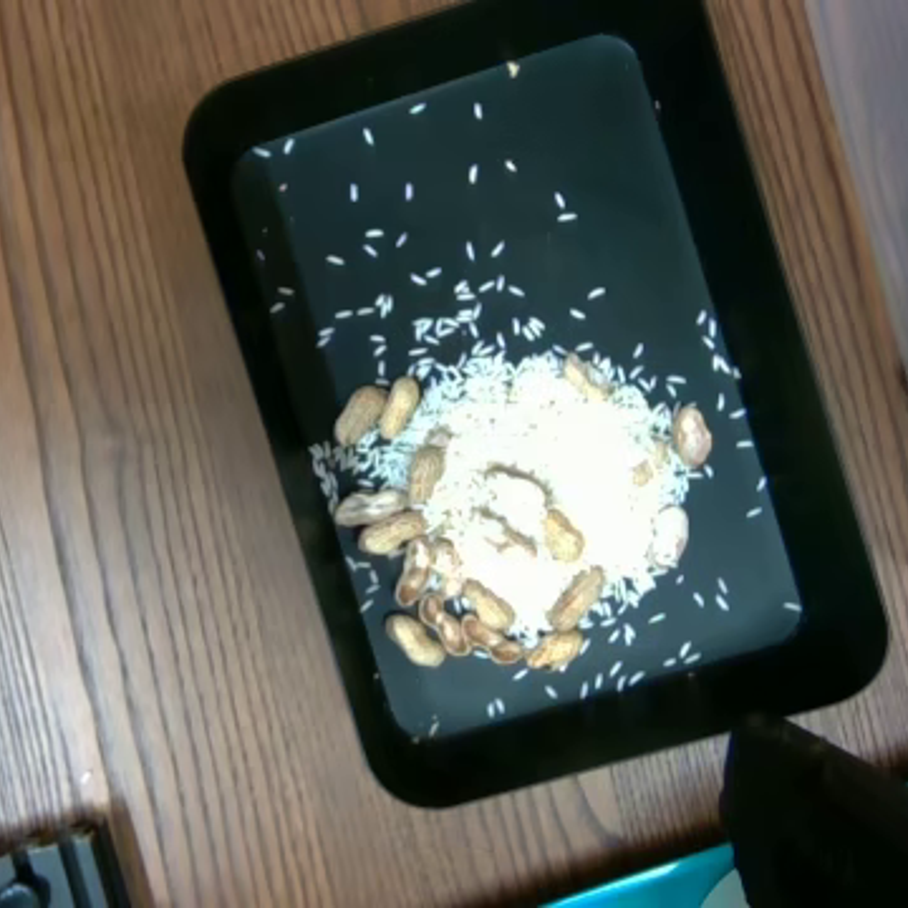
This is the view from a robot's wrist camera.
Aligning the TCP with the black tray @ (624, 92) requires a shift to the right.
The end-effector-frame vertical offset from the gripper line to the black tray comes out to 6.0 centimeters up.
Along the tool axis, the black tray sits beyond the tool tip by 27.5 centimeters.
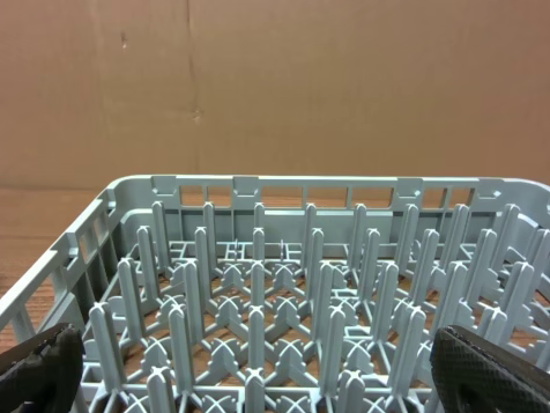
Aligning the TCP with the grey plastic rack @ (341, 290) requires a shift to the right.
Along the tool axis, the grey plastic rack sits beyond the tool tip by 25.6 centimeters.
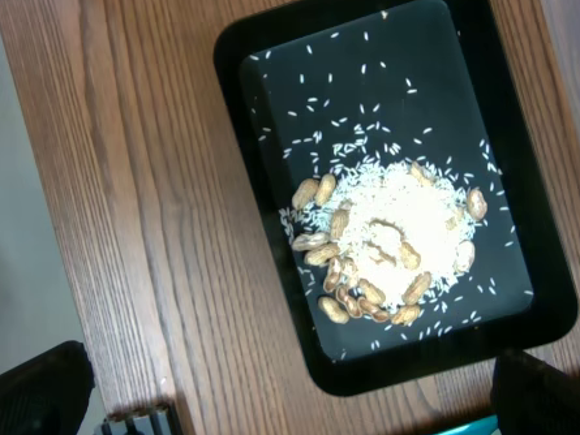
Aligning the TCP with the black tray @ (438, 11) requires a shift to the right.
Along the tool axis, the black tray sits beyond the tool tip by 28.0 centimeters.
